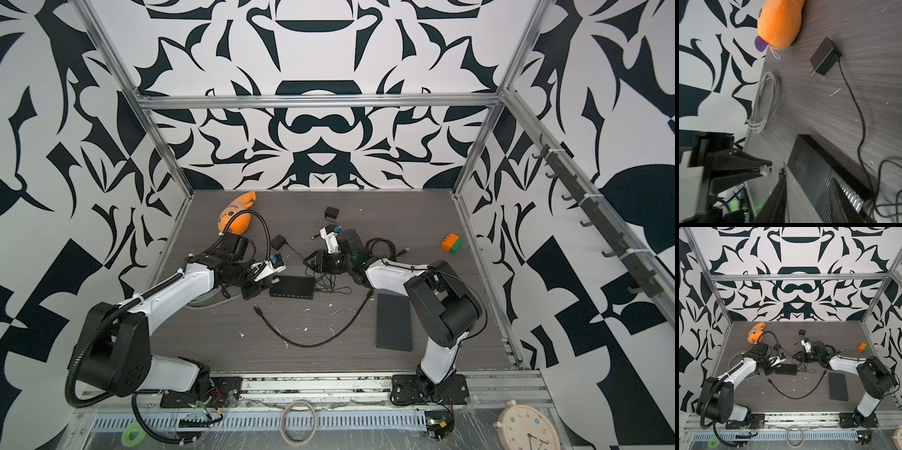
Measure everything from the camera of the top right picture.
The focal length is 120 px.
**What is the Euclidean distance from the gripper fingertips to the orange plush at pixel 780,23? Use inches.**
12.1

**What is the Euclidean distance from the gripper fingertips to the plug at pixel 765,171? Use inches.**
4.8

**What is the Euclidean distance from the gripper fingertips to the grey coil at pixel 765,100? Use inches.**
15.9

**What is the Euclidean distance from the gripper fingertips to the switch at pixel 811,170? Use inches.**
4.2

